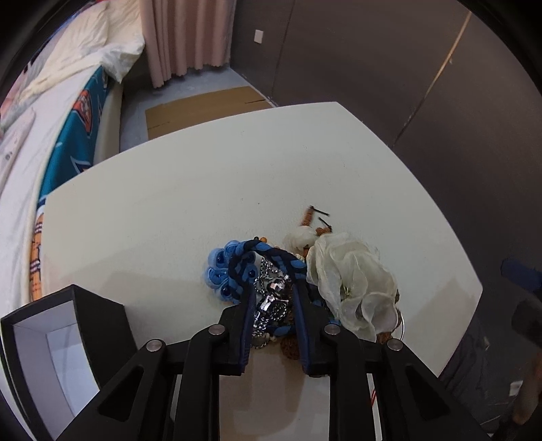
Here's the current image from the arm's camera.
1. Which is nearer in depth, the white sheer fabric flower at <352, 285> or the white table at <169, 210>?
The white sheer fabric flower.
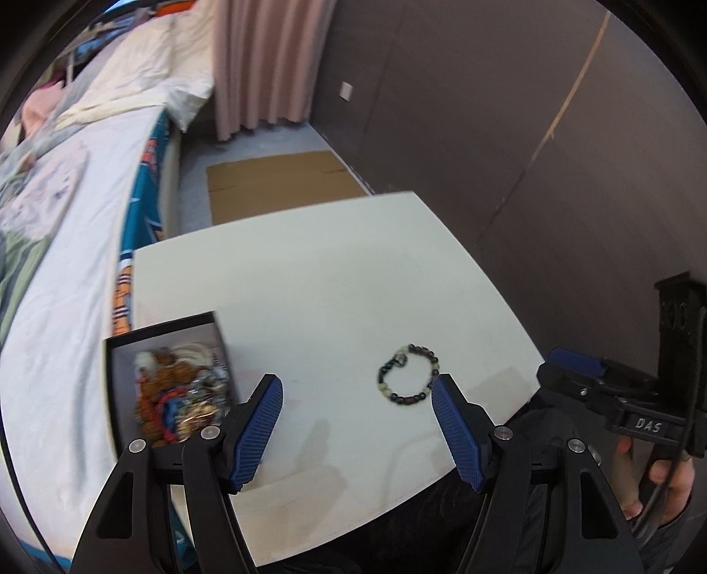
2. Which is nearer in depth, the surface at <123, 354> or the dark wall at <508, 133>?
The surface at <123, 354>.
